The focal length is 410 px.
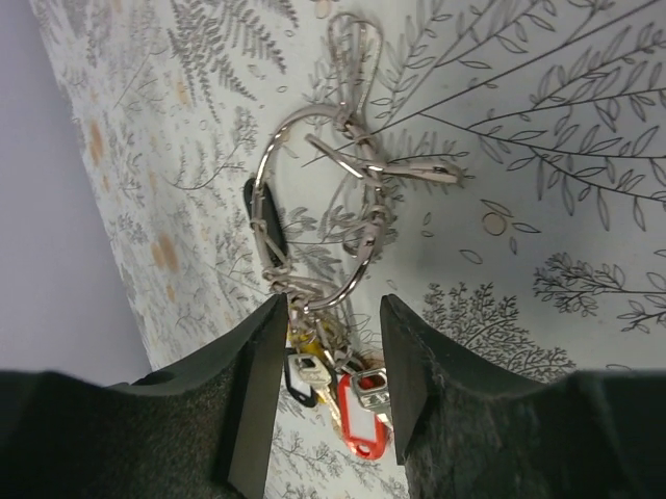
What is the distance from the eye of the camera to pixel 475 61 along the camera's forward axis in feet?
0.368

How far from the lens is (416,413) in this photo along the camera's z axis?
0.254 ft

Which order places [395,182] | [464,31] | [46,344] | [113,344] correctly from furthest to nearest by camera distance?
[113,344], [46,344], [395,182], [464,31]

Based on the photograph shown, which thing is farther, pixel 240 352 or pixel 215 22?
pixel 215 22

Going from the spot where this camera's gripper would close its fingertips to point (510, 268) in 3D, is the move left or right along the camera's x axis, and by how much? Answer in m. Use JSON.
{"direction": "right", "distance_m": 0.053}

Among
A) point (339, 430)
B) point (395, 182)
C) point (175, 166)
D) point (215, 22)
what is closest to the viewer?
point (395, 182)

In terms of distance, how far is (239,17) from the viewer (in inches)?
7.32

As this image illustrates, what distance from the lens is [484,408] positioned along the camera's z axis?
4.4cm

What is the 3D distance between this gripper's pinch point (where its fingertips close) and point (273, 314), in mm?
32

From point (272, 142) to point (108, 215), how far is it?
410mm

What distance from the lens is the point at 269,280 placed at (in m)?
0.223

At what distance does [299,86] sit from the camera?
0.556ft

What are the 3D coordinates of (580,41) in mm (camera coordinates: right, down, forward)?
(56, -49, 93)

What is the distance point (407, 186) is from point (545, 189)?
0.047m

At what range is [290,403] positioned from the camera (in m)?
0.269

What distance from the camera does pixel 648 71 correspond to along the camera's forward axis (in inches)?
3.36

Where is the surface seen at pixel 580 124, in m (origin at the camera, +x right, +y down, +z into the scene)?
(0.059, -0.031, 0.098)

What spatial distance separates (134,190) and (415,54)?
0.349 meters

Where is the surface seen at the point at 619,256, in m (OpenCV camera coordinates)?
(0.070, 0.001, 0.100)

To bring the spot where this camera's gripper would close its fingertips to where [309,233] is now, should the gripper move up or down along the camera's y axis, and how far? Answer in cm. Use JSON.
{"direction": "up", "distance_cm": 2.8}

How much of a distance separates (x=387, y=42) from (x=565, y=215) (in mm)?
77

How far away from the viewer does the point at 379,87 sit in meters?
0.139

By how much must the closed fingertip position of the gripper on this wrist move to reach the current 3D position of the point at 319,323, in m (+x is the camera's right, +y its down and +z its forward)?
(-0.007, 0.015, 0.046)

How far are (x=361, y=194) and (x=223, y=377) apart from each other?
101 millimetres

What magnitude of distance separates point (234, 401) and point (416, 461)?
3.7cm

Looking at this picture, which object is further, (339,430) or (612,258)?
(339,430)

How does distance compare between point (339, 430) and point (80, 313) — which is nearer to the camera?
point (339, 430)
